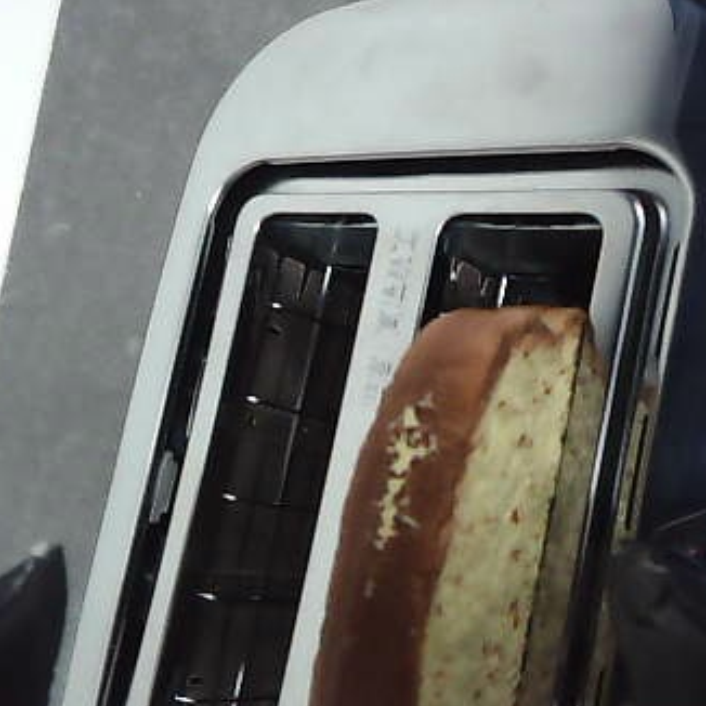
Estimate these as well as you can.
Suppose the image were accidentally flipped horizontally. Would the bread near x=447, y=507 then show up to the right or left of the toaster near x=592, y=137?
Right.

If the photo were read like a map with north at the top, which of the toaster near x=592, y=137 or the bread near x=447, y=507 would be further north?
The toaster.

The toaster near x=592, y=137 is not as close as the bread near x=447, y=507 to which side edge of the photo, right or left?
Left.

